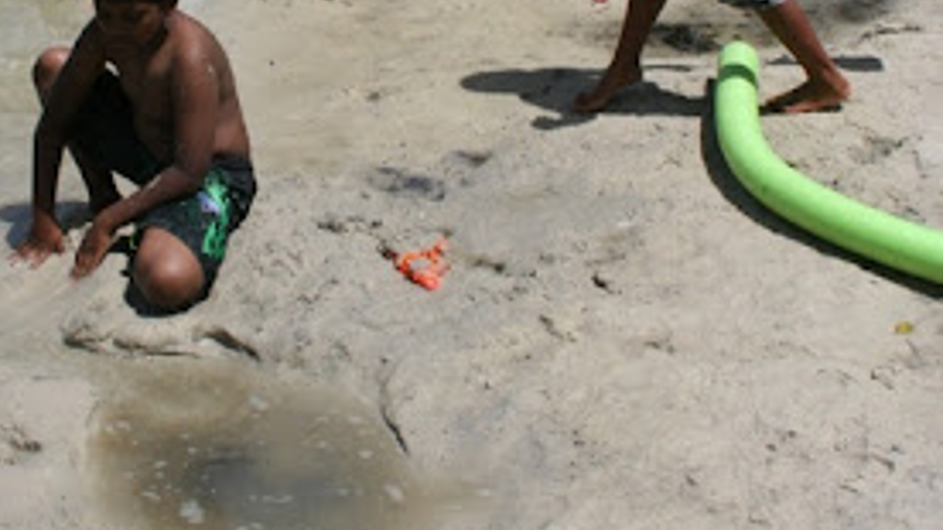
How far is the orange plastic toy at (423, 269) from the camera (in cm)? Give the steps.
Edge pixels: (393, 266), (448, 266)
Actual size: about 13.0 cm
Apparent size = 448 - 393 = 55 px
Focal length: about 1720 px
Depth = focal length * actual size / apparent size = 1720 * 13.0 / 55 = 406.5 cm
